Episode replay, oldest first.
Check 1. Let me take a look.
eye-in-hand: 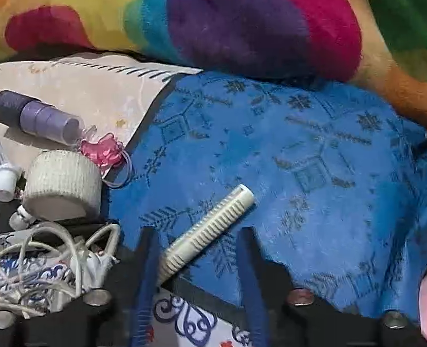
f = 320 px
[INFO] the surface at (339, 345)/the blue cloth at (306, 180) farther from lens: The blue cloth at (306, 180).
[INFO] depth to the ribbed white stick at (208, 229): 0.13m.
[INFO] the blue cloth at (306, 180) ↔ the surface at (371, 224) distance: 0.04m.
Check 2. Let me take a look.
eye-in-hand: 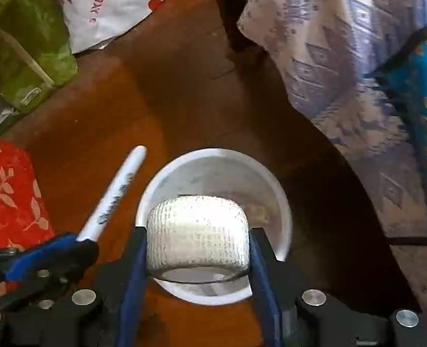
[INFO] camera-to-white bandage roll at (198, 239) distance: 0.10m.
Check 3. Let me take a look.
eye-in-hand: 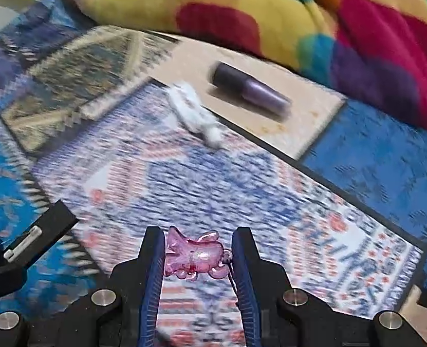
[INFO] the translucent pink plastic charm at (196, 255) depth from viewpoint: 0.13m.
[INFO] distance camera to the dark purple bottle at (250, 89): 0.29m.
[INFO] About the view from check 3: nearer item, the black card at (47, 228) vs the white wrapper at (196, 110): The black card.
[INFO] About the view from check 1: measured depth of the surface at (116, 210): 0.15m.
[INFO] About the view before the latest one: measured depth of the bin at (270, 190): 0.37m.
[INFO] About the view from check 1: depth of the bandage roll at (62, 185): 0.13m.
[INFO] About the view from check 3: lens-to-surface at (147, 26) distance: 0.46m.
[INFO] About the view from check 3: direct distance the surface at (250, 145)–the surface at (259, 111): 0.04m.
